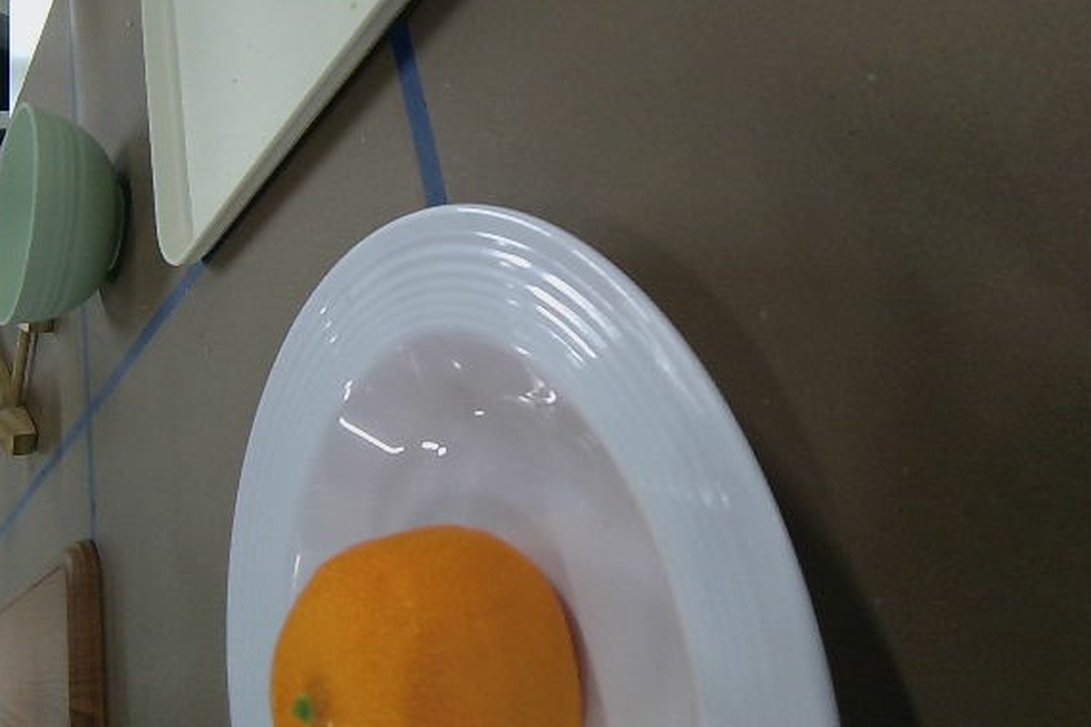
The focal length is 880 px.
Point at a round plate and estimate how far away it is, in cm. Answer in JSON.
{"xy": [475, 375], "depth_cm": 21.8}
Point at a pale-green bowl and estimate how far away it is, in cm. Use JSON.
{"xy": [58, 203], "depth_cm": 49.1}
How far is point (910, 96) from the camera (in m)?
0.159
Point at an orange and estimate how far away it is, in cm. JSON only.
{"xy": [423, 653], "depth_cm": 18.1}
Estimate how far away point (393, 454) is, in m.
0.254
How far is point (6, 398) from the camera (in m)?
0.733
